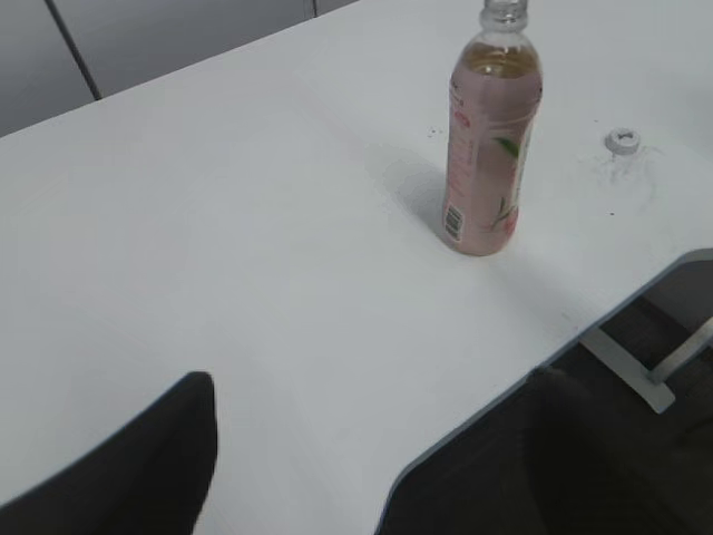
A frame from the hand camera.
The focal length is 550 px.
Of the bottle at column 490, row 134 and the point at column 264, row 21, which is a longer way from the camera?
Answer:
The point at column 264, row 21.
If you measured straight from the point at column 244, row 330 to the bottle at column 490, row 134 with a ruler, what would you get?
Answer:
Approximately 23.5cm.
Find the depth of the point at column 272, row 470.
Answer:
Approximately 35.7cm.
need distance the point at column 668, row 405 to the point at column 272, row 470
Answer:
Approximately 110.3cm.
